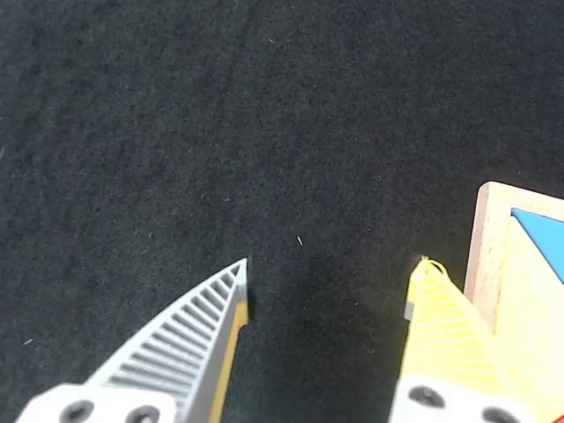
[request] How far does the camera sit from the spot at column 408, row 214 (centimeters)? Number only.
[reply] 17.2
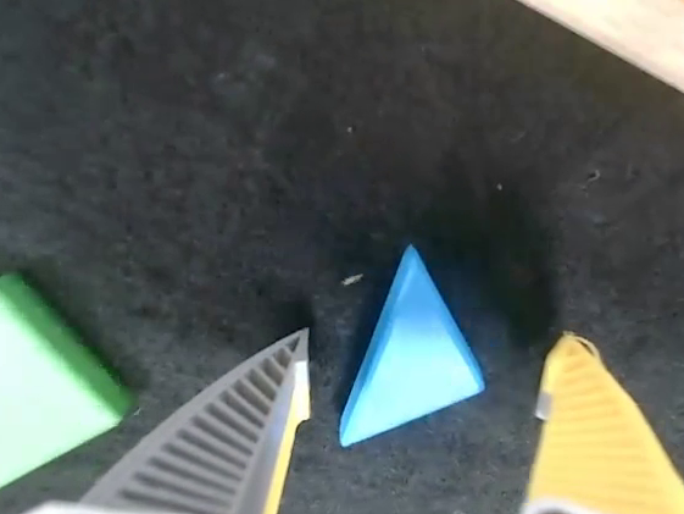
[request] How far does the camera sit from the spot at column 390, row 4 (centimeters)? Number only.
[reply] 9.3
